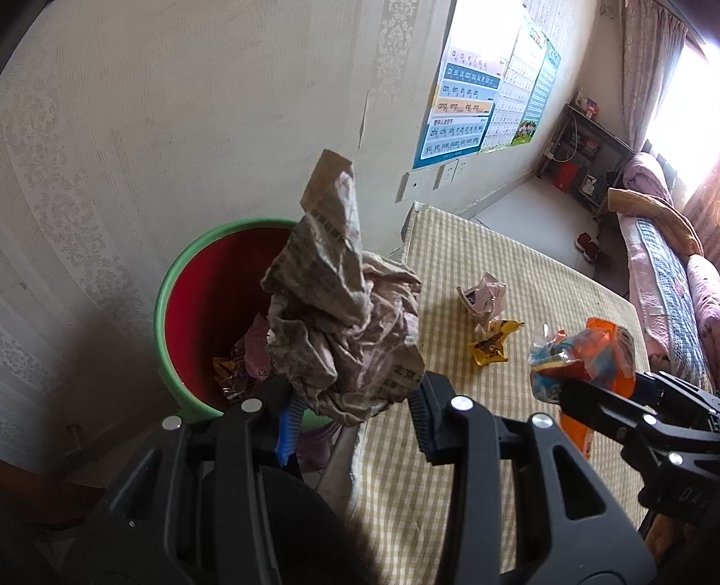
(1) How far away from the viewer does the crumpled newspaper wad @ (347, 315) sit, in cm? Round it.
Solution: 8
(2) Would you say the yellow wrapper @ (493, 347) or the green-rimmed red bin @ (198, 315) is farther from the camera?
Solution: green-rimmed red bin
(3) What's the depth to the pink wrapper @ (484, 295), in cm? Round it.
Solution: 28
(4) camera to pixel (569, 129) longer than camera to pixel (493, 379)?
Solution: yes
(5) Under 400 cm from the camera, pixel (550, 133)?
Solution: yes
